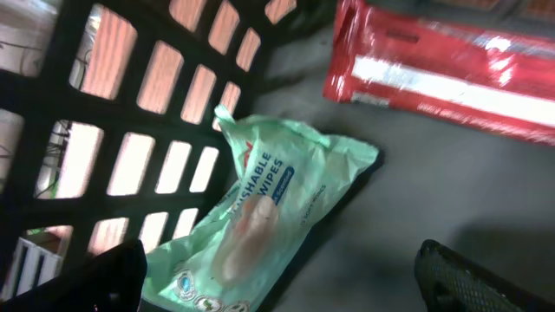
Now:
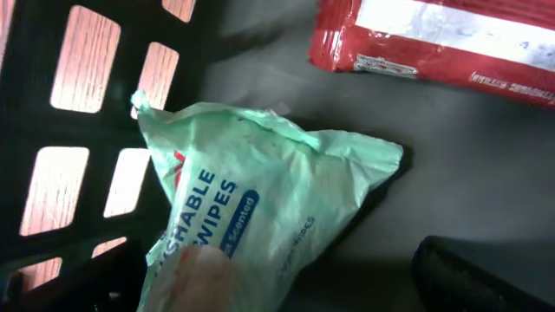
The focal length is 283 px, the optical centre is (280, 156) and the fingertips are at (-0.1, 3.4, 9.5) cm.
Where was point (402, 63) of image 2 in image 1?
[379, 98]
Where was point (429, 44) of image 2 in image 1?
[394, 87]
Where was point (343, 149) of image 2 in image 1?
[343, 148]
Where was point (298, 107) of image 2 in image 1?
[314, 122]
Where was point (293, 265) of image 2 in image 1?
[311, 215]
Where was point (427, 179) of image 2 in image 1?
[394, 171]
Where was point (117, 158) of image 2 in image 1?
[201, 152]
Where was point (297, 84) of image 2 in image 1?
[314, 109]
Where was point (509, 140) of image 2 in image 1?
[446, 145]
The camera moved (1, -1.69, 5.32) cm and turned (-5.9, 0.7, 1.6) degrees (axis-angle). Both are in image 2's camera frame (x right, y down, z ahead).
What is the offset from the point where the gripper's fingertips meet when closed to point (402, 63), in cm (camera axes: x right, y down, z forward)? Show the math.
In image 1: (379, 98)
Lens distortion: small
Corrected for the turn = (379, 98) rotated by (5.9, -0.7, -1.6) degrees = (376, 64)
Parallax in x = 376 - 402 = -26 px
Pixels from centre = 376 - 280 = 96 px
Depth = (focal length * move right - pixels from centre * move ahead) / parallax = (283 * 1 - 96 * 5.32) / (-26) = (283 - 510.72) / (-26) = -227.72 / (-26) = 8.8 cm
Right of the camera = (x - centre x) * depth / focal length = (402 - 280) * 8.8 / 283 = 3.8 cm
Down from the camera = (y - centre y) * depth / focal length = (63 - 156) * 8.8 / 283 = -2.9 cm
Offset = (right, down, depth) - fingertips = (3.8, -2.9, 8.8) - (-0.1, 3.4, 9.5) = (3.9, -6.3, -0.7) cm
Would closing now pinch that exact spot? no
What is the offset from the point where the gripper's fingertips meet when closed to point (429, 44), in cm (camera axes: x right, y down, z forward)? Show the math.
In image 1: (394, 87)
Lens distortion: small
Corrected for the turn = (394, 87) rotated by (5.9, -0.7, -1.6) degrees = (391, 52)
Parallax in x = 391 - 429 = -38 px
Pixels from centre = 391 - 280 = 111 px
Depth = (focal length * move right - pixels from centre * move ahead) / parallax = (283 * 1 - 111 * 5.32) / (-38) = (283 - 590.52) / (-38) = -307.52 / (-38) = 8.1 cm
Right of the camera = (x - centre x) * depth / focal length = (429 - 280) * 8.1 / 283 = 4.3 cm
Down from the camera = (y - centre y) * depth / focal length = (44 - 156) * 8.1 / 283 = -3.2 cm
Offset = (right, down, depth) - fingertips = (4.3, -3.2, 8.1) - (-0.1, 3.4, 9.5) = (4.4, -6.6, -1.4) cm
Would closing now pinch that exact spot? no
